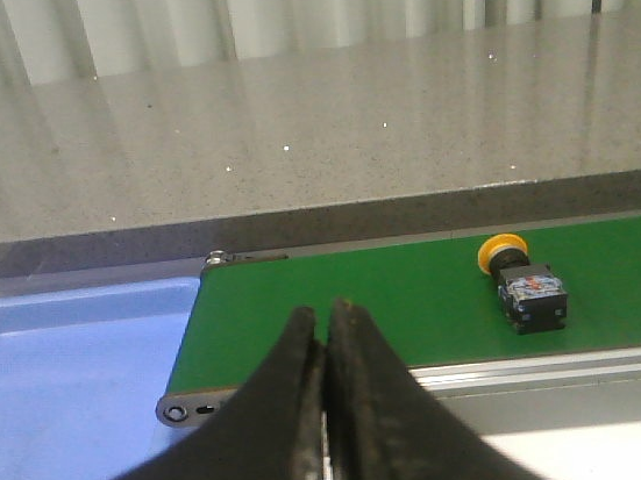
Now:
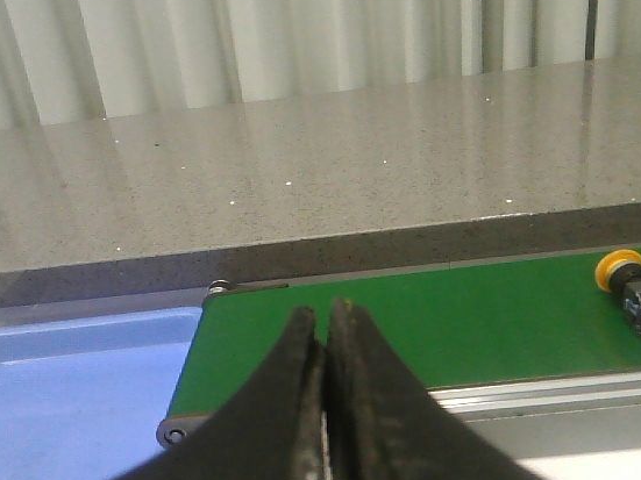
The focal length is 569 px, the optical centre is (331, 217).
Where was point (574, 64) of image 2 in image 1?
[580, 17]
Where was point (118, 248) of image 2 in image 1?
[112, 217]
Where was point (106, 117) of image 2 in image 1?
[97, 77]
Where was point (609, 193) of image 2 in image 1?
[615, 159]
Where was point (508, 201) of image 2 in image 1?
[512, 167]
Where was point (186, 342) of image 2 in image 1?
[185, 313]
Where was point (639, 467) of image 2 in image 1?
[639, 440]
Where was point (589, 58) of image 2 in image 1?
[596, 11]
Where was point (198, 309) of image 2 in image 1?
[196, 280]
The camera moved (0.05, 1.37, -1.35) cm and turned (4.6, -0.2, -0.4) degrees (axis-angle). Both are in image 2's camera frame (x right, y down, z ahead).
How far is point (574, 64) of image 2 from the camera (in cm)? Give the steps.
Same point in image 1: (580, 17)
Lens distortion: small
With the camera's turn undone = (580, 17) rotated by (-4.6, 0.2, 0.4) degrees = (577, 68)
Shift in y = 68 - 64 = 4 px, too small to triangulate
Estimated depth ≈ 109.2 cm
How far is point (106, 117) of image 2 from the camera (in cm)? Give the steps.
Same point in image 1: (97, 77)
Lens distortion: small
With the camera's turn undone = (97, 77) rotated by (-4.6, 0.2, 0.4) degrees = (104, 123)
Shift in y = 123 - 117 = 6 px, too small to triangulate
Estimated depth ≈ 114.6 cm
